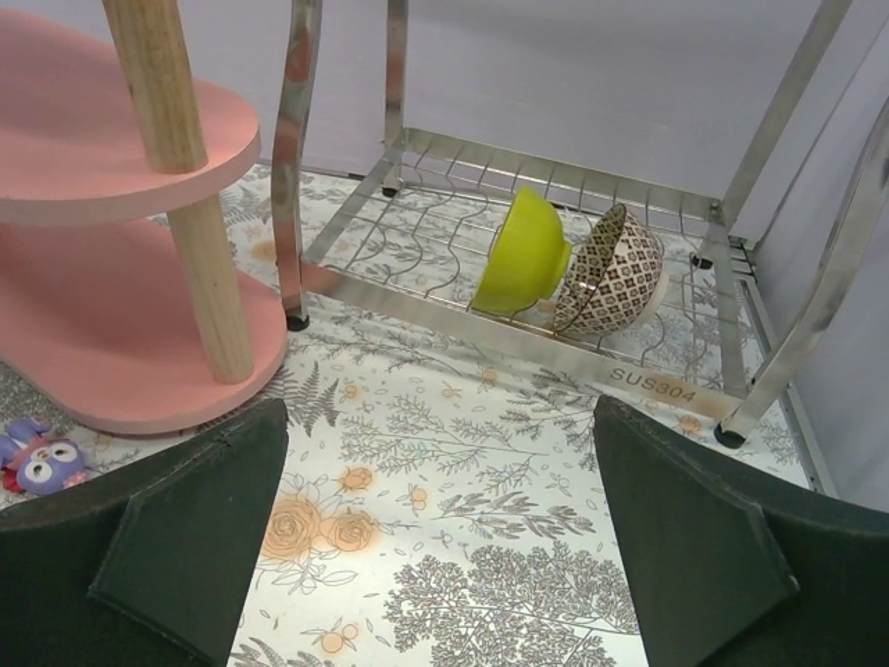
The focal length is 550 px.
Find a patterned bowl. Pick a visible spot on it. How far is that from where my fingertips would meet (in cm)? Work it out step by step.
Where the fingertips would meet: pixel (439, 410), depth ≈ 14.9 cm
Patterned bowl: pixel (616, 284), depth ≈ 40.5 cm
Ahead = object depth - fingertip depth = 40.5 - 14.9 = 25.6 cm
Right of the fingertips ≈ 12.8 cm
Down from the fingertips ≈ -6.1 cm
Total distance = √(ahead² + right² + down²) = √(25.6² + 12.8² + (-6.1)²) = 29.3 cm
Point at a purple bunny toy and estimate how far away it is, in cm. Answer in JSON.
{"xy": [42, 464], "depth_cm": 33.5}
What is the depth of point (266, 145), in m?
0.708
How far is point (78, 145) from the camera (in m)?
0.293
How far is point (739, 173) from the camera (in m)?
0.548
